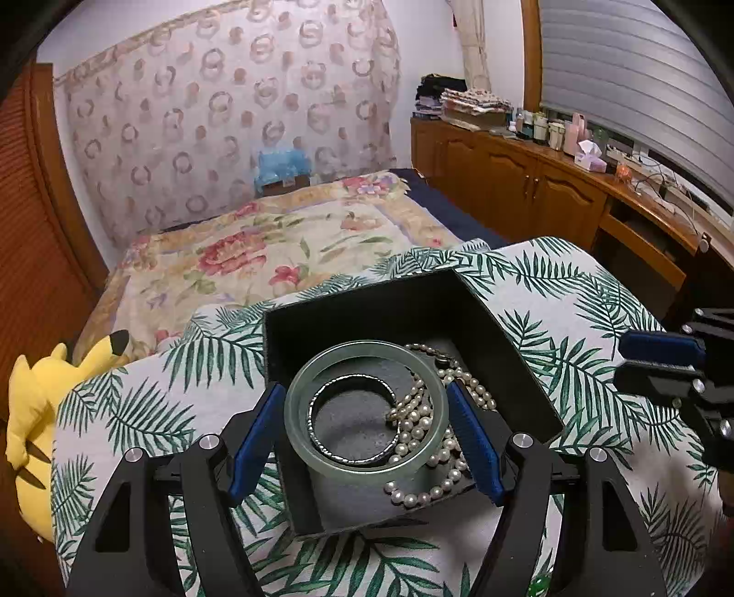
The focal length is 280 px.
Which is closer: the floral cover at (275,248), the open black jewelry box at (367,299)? The open black jewelry box is closer.
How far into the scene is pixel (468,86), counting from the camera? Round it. Pixel (468,86) sits about 137 cm away.
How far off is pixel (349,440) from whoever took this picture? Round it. Pixel (349,440) sits about 16 cm away.
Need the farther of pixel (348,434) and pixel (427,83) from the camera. Probably pixel (427,83).
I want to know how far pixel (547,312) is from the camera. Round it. Roughly 23 cm.
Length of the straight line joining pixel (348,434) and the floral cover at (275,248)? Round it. My estimate is 82 cm.
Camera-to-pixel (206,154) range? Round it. Looks like 139 cm.
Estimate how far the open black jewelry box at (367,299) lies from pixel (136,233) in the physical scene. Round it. Estimated: 216 cm.
